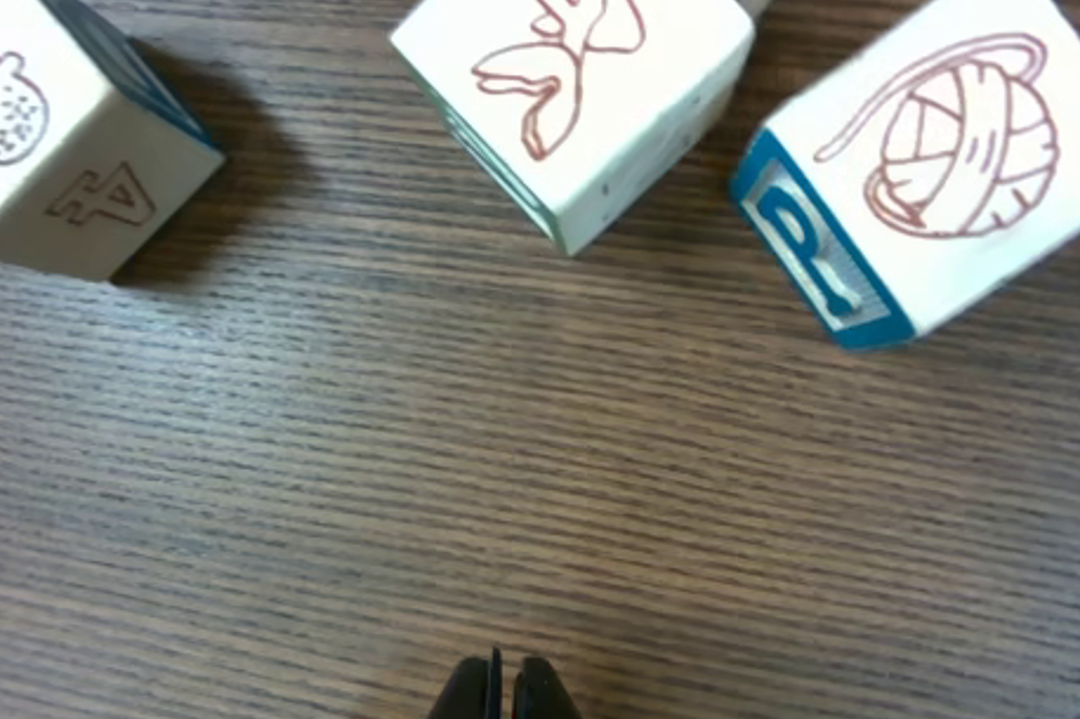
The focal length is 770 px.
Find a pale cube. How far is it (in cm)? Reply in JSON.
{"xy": [960, 152], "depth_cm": 8.0}
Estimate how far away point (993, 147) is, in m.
0.079
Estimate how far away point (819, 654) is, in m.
0.112
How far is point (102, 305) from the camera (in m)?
0.126
